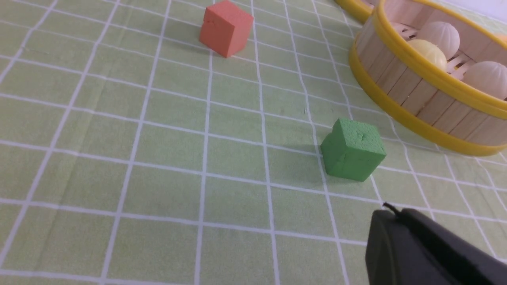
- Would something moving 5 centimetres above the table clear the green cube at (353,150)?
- yes
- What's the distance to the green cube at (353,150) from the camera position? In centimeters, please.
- About 26.6 centimetres from the camera.
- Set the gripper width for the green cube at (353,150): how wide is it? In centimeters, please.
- Just about 5.0 centimetres.
